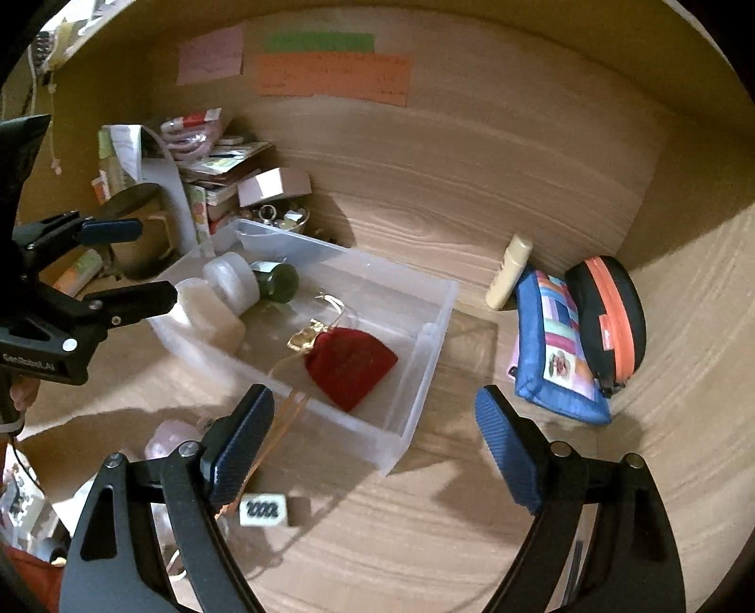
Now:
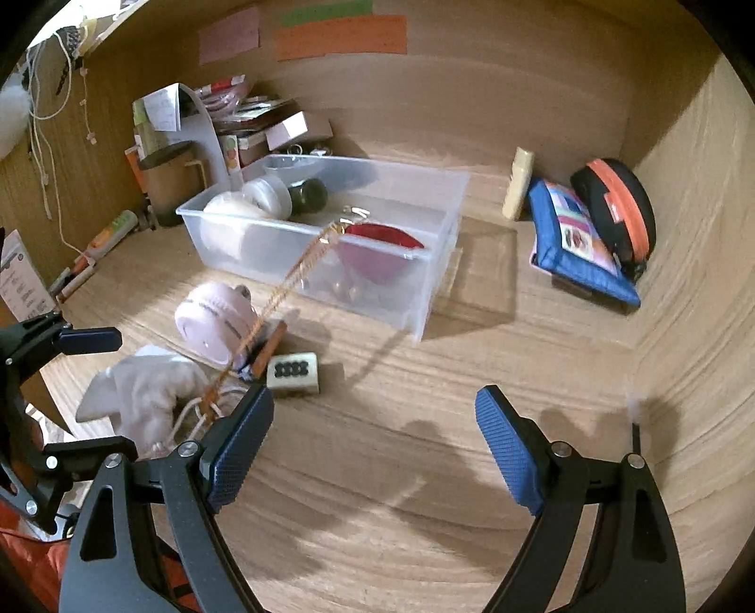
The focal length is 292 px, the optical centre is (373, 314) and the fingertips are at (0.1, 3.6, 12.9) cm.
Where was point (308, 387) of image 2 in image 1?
[278, 526]
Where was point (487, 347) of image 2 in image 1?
[450, 481]
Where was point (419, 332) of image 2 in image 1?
[385, 469]
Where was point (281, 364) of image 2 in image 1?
[252, 503]
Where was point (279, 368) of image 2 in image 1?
[251, 507]
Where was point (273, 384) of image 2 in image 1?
[246, 522]
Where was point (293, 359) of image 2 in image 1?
[264, 500]
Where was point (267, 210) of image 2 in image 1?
[231, 303]
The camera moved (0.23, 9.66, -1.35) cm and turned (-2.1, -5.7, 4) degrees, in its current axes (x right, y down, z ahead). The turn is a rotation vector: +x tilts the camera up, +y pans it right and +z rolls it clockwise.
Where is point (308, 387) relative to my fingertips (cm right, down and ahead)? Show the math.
In image 1: (278, 526)
Lens distortion: too large to triangulate
Depth ~ 17.8 cm
Right of the camera ~ -4.1 cm
Down from the camera ~ 4.7 cm
From the fingertips = (right, down, depth) - fingertips = (-4.1, 4.7, 17.8) - (0.1, 3.6, 12.9) = (-4.2, 1.1, 4.9) cm
Would the fingertips close on that exact spot? no
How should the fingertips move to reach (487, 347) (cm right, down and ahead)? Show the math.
In image 1: (450, 481)
Lens distortion: too large to triangulate
Depth ~ 21.3 cm
Right of the camera ~ 8.8 cm
Down from the camera ~ 2.6 cm
From the fingertips = (right, down, depth) - fingertips = (8.8, 2.6, 21.3) - (0.1, 3.6, 12.9) = (8.7, -1.0, 8.4) cm
Would the fingertips close on that exact spot? no
